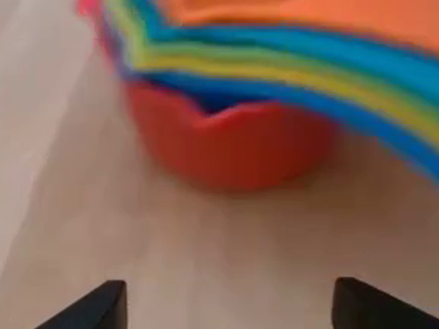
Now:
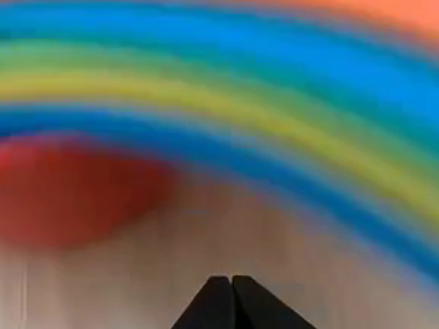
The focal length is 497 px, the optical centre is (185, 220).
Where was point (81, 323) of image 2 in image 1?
[233, 252]
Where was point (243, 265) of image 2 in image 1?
[359, 242]
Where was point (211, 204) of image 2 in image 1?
[345, 195]
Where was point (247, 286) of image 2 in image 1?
on the gripper
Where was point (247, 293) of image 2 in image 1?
on the gripper
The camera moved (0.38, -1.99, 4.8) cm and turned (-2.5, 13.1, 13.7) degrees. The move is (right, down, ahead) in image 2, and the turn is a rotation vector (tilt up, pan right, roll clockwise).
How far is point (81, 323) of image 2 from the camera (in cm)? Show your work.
Same point in image 1: (233, 252)
Lens distortion: small
Corrected for the turn = (233, 252) rotated by (2.5, -13.1, -13.7) degrees = (124, 232)
Disparity in y = 232 - 323 = -91 px
Pixels from centre = 232 - 220 = 12 px
Depth = (focal length · move down - pixels from centre · move ahead) / disparity = (497 · (-1.99) - 12 · 4.8) / (-91) = (-989.03 - 57.6) / (-91) = -1046.63 / (-91) = 11.5 cm
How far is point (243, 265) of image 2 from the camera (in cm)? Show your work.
Same point in image 1: (359, 242)
Lens distortion: small
Corrected for the turn = (359, 242) rotated by (2.5, -13.1, -13.7) degrees = (238, 193)
Disparity in y = 193 - 265 = -72 px
Pixels from centre = 193 - 220 = -27 px
Depth = (focal length · move down - pixels from centre · move ahead) / disparity = (497 · (-1.99) - (-27) · 4.8) / (-72) = (-989.03 - (-129.6)) / (-72) = -859.43 / (-72) = 11.9 cm
